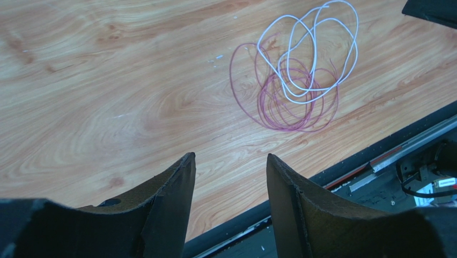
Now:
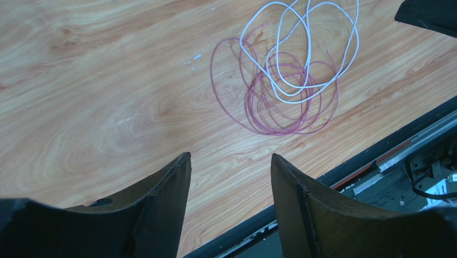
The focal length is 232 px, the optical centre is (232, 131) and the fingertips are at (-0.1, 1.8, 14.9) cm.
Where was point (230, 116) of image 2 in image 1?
[244, 111]
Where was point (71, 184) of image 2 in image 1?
[101, 161]
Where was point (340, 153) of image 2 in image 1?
[338, 153]
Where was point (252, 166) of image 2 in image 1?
[261, 157]
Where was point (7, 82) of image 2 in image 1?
[58, 66]
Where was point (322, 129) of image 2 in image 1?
[323, 129]
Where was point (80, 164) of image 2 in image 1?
[110, 144]
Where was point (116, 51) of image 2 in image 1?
[151, 47]
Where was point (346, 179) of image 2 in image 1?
[343, 177]
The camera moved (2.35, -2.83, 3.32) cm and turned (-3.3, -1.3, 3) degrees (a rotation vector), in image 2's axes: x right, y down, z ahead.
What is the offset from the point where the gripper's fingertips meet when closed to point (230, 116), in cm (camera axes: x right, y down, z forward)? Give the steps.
Same point in image 1: (244, 111)
Lens distortion: small
Corrected for the turn = (244, 111) rotated by (3.3, 1.3, -3) degrees = (248, 97)
Parallax in y = 97 - 116 = -19 px
Pixels from centre = 97 - 131 = -34 px
Depth = (focal length * move down - pixels from centre * move ahead) / parallax = (232 * (-2.83) - (-34) * 3.32) / (-19) = (-656.56 - (-112.88)) / (-19) = -543.68 / (-19) = 28.6 cm
Right of the camera = (x - centre x) * depth / focal length = (230 - 232) * 28.6 / 232 = -0.2 cm
Down from the camera = (y - centre y) * depth / focal length = (116 - 131) * 28.6 / 232 = -1.8 cm
Offset = (right, down, depth) - fingertips = (-0.2, -1.8, 28.6) - (-0.1, 1.8, 14.9) = (-0.1, -3.6, 13.7) cm
Between the fingers? no
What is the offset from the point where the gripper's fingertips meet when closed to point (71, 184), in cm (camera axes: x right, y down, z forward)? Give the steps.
Same point in image 1: (101, 161)
Lens distortion: small
Corrected for the turn = (101, 161) rotated by (3.3, 1.3, -3) degrees = (110, 154)
Parallax in x = 110 - 71 = 39 px
Pixels from centre = 110 - 232 = -122 px
Depth = (focal length * move right - pixels from centre * move ahead) / parallax = (232 * 2.35 - (-122) * 3.32) / 39 = (545.2 - (-405.04)) / 39 = 950.24 / 39 = 24.4 cm
Right of the camera ~ -17.1 cm
Down from the camera ~ 5.6 cm
Offset = (right, down, depth) - fingertips = (-17.1, 5.6, 24.4) - (-0.1, 1.8, 14.9) = (-17.0, 3.8, 9.5) cm
Between the fingers? no
